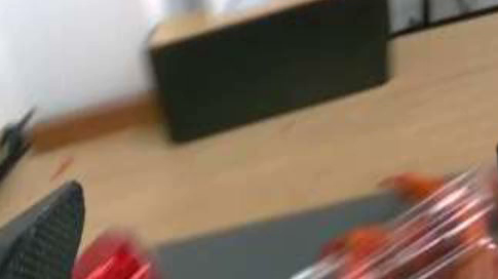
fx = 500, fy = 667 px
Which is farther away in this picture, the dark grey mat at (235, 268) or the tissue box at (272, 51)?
tissue box
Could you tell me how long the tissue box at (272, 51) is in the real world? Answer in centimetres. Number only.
23.9
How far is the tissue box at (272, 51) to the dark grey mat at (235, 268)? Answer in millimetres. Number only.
201
